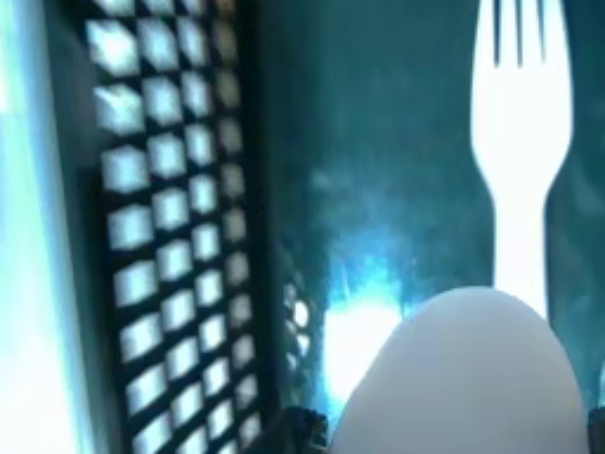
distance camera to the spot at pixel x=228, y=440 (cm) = 21
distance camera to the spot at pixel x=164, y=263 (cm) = 18
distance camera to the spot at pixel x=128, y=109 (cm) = 16
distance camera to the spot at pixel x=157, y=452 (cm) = 18
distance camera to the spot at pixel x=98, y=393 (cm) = 16
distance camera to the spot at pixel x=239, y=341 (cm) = 22
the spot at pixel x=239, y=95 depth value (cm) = 20
